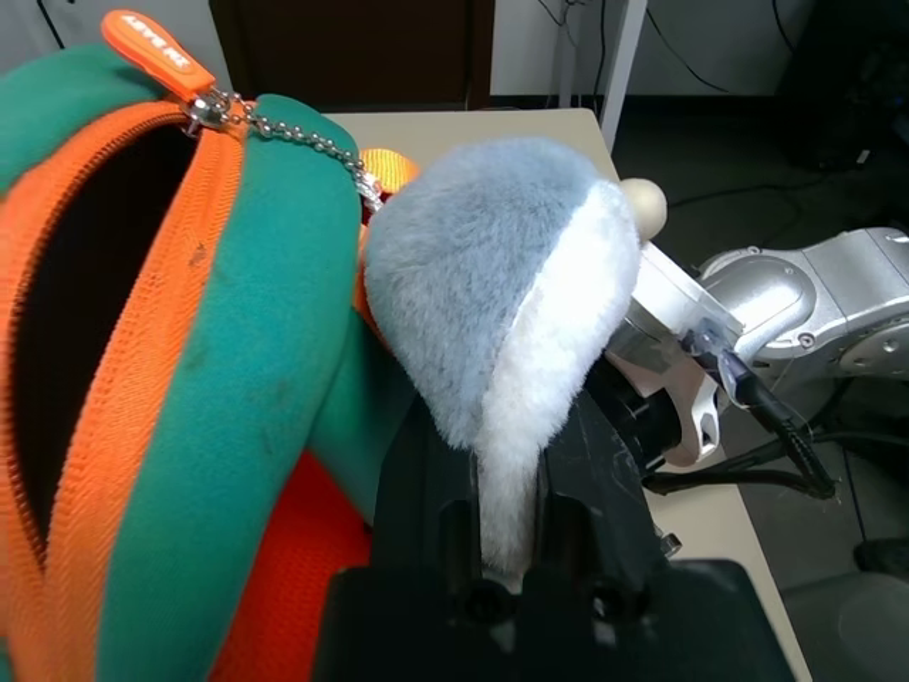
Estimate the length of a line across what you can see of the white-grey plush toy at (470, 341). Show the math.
True size ≈ 4.0 cm
Opposite edges: (369, 302), (582, 384)
Size in pixels = √((582 − 369)² + (384 − 302)²) = 228 px
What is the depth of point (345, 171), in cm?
13.5
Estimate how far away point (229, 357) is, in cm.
9.6
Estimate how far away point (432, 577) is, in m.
0.065
